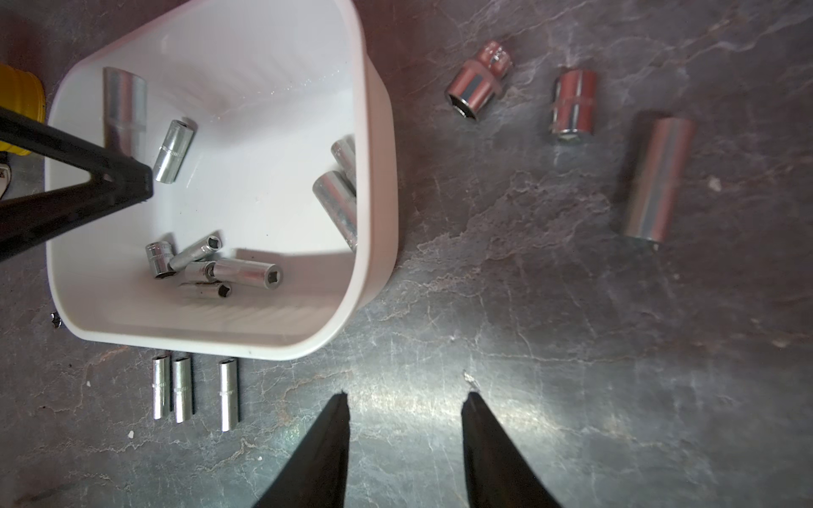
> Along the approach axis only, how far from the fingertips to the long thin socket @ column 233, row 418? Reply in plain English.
The long thin socket @ column 233, row 418: 75 millimetres.
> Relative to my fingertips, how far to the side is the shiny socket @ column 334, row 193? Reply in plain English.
Maybe 41 millimetres left.
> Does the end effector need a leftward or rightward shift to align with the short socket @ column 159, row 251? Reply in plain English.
Easy: left.
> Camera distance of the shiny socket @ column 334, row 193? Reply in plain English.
About 169 millimetres from the camera.
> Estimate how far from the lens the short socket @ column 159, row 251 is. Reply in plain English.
It's about 236 millimetres away.
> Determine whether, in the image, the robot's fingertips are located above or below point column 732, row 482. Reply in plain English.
The robot's fingertips appear above point column 732, row 482 in the image.
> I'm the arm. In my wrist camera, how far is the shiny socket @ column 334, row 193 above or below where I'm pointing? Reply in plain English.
Estimate: 40 millimetres up.
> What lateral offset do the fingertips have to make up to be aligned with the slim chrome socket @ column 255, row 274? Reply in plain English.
That's 101 millimetres left.
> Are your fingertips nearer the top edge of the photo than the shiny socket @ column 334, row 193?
No.
